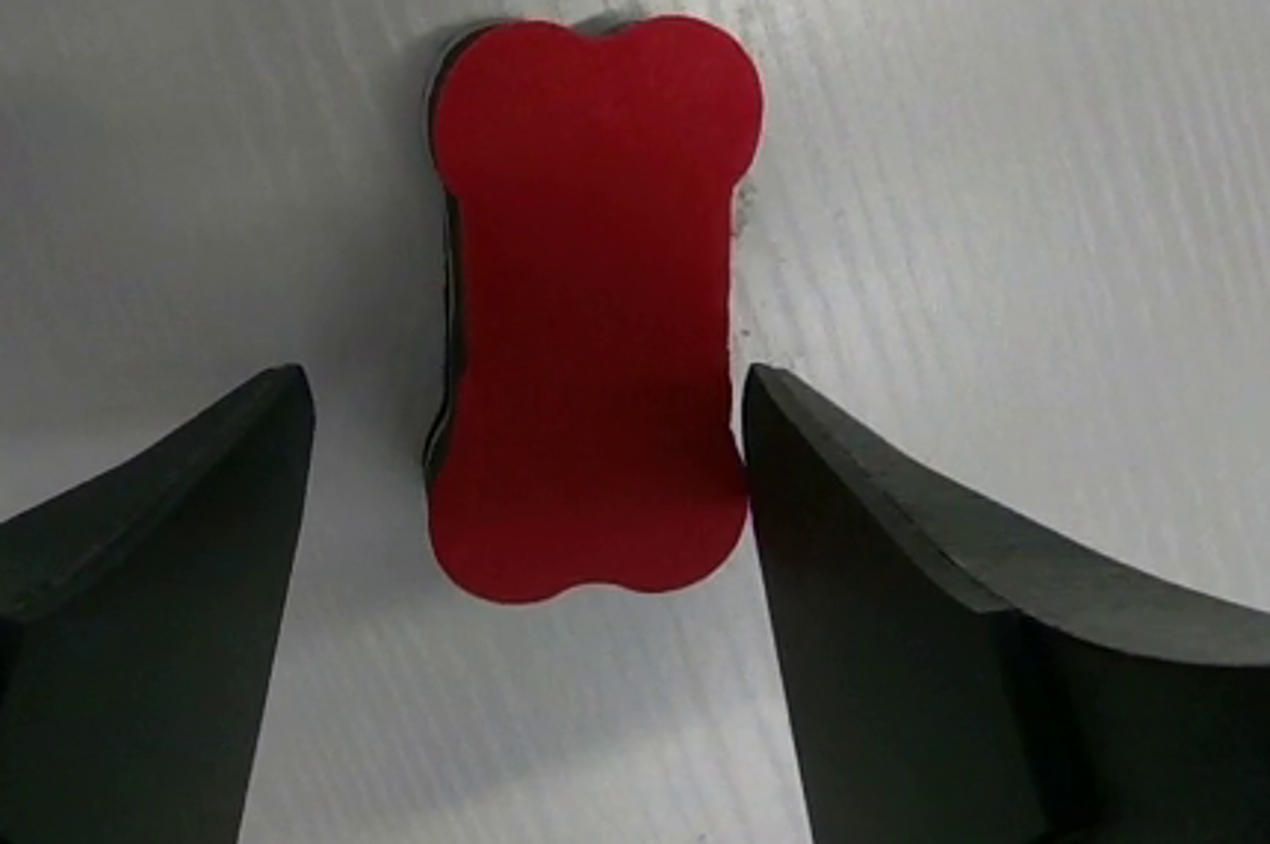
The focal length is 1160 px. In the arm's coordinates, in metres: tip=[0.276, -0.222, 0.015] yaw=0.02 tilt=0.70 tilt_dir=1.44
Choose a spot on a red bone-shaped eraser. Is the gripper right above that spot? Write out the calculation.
Red bone-shaped eraser: pixel (589, 302)
Where the gripper would land: (522, 393)
Gap right in the image ≈ 0.007 m
Gap up in the image ≈ 0.014 m
Image right, in the arm's axes = (cos(yaw), sin(yaw)) = (cos(0.02), sin(0.02)) = (1.000, 0.020)
Image up, in the arm's axes = (-sin(yaw), cos(yaw)) = (-0.020, 1.000)
Move = gap right · image right + gap up · image up = 0.007 · (1.000, 0.020) + 0.014 · (-0.020, 1.000) = (0.007, 0.014) m
Goal = tip + move = (0.276, -0.222) + (0.007, 0.014) = (0.283, -0.208) m
Length of the move = √(0.007² + 0.014²) = 0.016 m
Lined up (within 0.02 m)? 0.016 < 0.02, so yes
